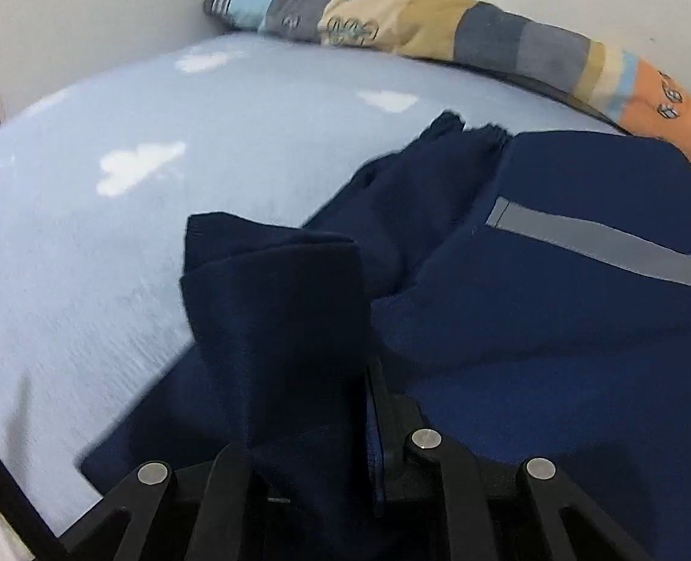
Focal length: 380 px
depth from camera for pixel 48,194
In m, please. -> 0.251 metres
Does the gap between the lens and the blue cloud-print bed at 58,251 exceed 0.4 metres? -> no
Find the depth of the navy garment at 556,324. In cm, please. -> 14.4 centimetres
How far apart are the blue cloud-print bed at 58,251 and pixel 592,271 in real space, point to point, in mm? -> 326 millimetres
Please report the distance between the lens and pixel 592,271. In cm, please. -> 15.9 centimetres
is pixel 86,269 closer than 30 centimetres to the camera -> yes
